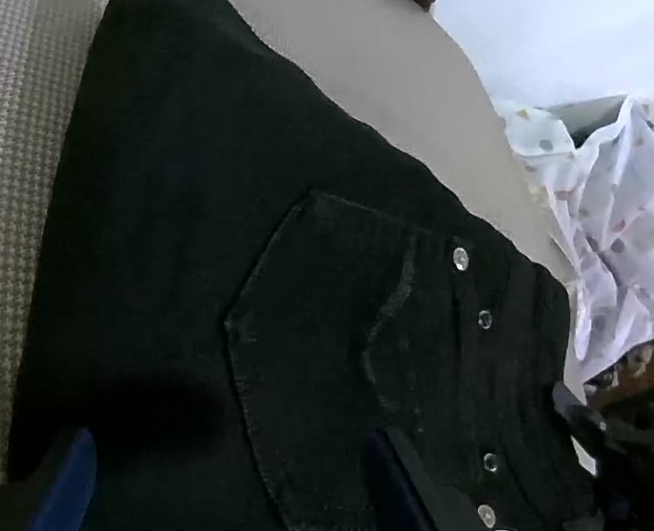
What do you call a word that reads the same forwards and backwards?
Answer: A palindrome
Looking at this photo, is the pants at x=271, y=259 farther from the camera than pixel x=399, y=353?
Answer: Nope
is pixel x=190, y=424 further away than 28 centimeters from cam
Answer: Nope
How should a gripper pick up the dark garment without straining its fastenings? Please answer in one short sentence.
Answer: Pinch a fold of the thick fabric away from the buttons and lift gently.
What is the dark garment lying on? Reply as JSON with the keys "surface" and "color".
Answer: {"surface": "fabric-covered, cushion-like surface", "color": "beige"}
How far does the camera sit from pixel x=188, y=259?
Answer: The depth of pixel x=188, y=259 is 14.2 centimeters.
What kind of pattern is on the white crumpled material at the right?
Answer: Scattered multicolored spots
